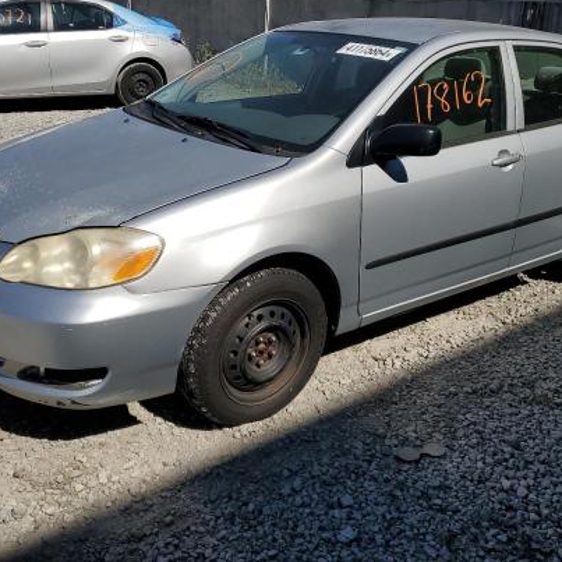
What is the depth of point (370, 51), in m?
3.699
